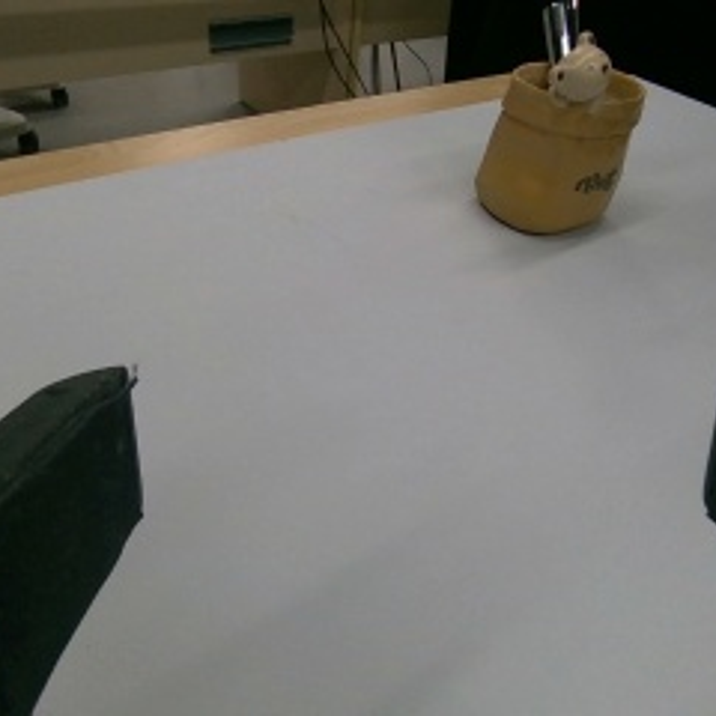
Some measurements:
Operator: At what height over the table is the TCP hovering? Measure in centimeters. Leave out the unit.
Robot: 10.6
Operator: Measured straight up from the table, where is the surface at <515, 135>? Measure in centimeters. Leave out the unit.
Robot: 5.2
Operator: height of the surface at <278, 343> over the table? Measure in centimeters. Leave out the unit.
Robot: 0.0
